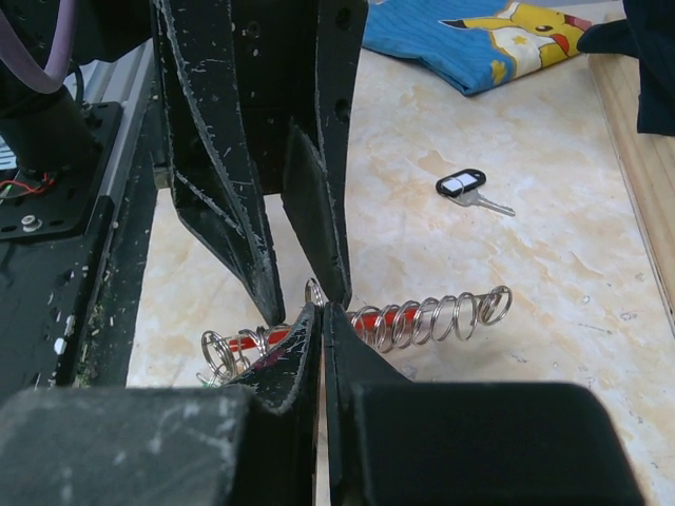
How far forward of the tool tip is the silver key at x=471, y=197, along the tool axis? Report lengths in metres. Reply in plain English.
Along where the gripper points, the separation between its tips and the silver key at x=471, y=197 is 0.171 m.
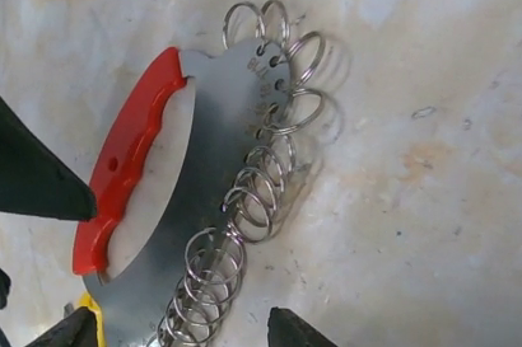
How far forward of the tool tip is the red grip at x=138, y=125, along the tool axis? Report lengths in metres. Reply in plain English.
Along where the gripper points, the separation between its tips and the red grip at x=138, y=125 is 0.108 m.
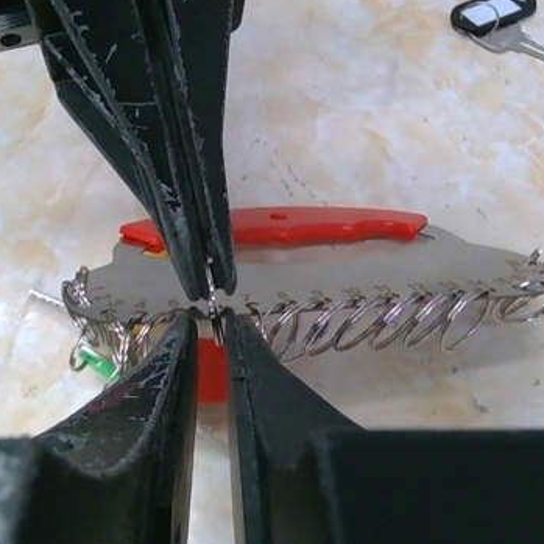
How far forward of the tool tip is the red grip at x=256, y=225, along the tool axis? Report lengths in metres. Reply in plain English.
Along where the gripper points, the separation between its tips and the red grip at x=256, y=225 is 0.075 m.
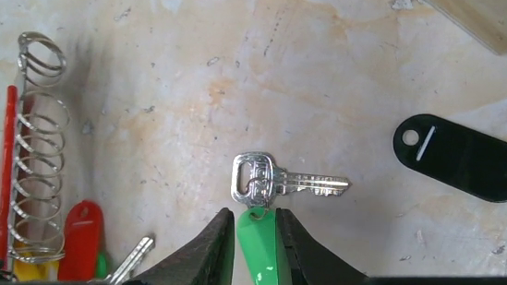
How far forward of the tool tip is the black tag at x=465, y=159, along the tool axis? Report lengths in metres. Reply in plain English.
Along where the gripper points, the separation between its tips and the black tag at x=465, y=159 is 0.007 m.
